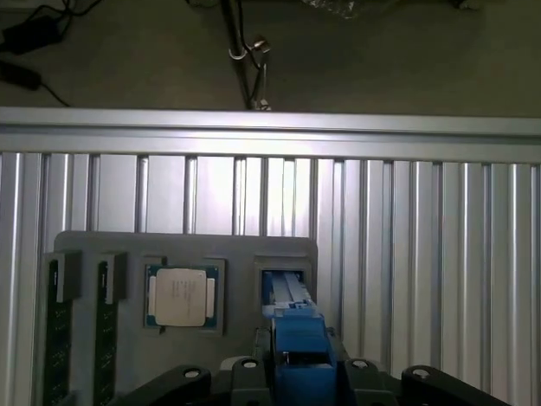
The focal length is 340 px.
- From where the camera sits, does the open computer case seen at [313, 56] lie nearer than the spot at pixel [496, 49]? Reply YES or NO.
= open computer case not found
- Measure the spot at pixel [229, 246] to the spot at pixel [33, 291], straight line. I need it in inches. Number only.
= 6.4
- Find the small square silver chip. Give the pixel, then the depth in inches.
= [183, 296], 9.8 inches
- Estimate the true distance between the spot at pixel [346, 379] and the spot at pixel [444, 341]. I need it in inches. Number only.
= 8.7
